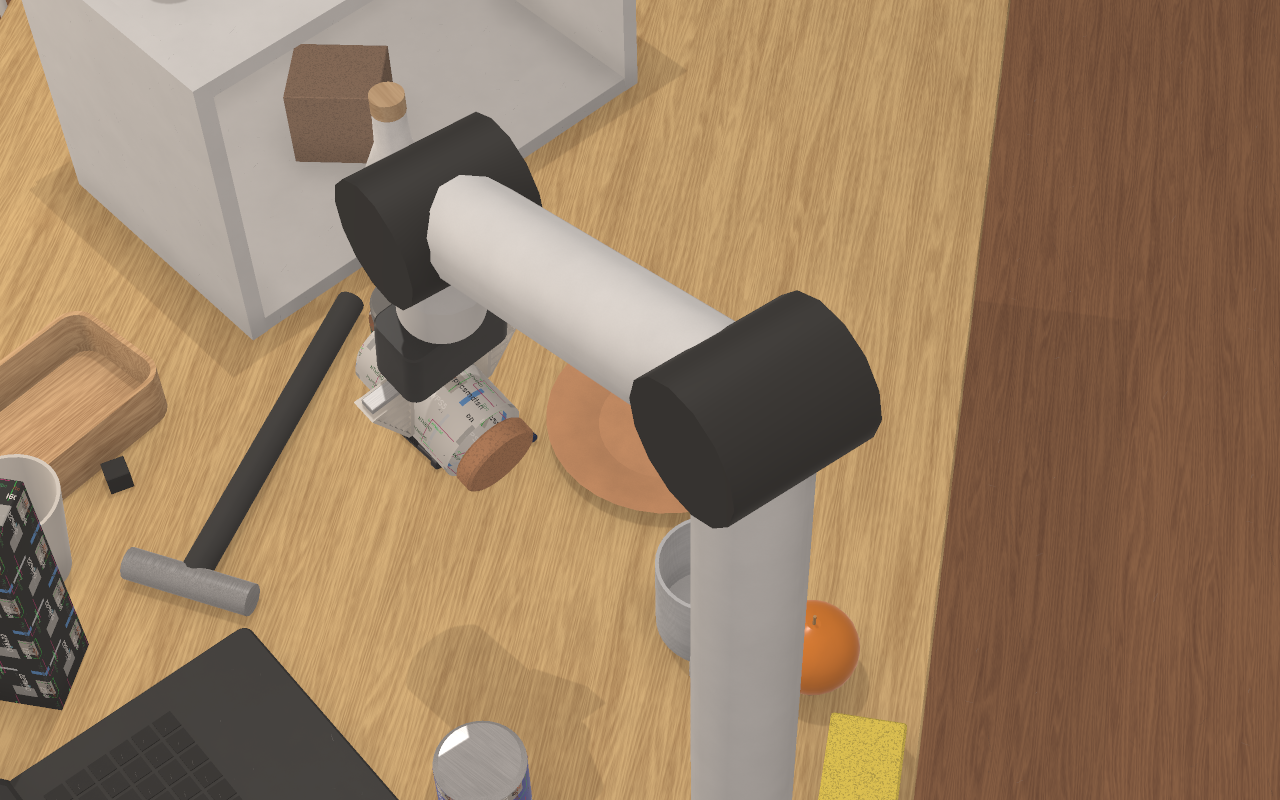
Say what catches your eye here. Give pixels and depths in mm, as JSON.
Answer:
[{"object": "cube", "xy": [117, 475], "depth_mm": 1777}, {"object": "bin", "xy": [77, 397], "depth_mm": 1851}]

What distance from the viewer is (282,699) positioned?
1.651 metres

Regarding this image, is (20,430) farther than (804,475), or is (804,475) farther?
(20,430)

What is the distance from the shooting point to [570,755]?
1631 millimetres

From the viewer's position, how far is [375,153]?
179.0 cm

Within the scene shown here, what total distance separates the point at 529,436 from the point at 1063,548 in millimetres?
1318

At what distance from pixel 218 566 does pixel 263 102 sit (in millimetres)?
523

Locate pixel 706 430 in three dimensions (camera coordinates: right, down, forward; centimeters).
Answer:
(3.1, 1.4, 101.1)

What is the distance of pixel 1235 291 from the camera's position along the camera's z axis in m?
2.903

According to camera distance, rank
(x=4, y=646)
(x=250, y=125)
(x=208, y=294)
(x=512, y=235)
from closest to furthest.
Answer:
(x=512, y=235)
(x=4, y=646)
(x=208, y=294)
(x=250, y=125)

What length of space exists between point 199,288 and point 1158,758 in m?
1.237

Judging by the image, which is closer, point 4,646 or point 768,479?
point 768,479

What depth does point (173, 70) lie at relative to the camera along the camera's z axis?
1.674 m

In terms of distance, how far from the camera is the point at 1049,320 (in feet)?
9.438

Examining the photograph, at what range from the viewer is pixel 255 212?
1.966 metres

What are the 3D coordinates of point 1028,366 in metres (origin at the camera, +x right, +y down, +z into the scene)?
(0.511, -0.044, 2.828)

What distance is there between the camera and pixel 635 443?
181.0cm

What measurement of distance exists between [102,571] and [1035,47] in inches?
75.15
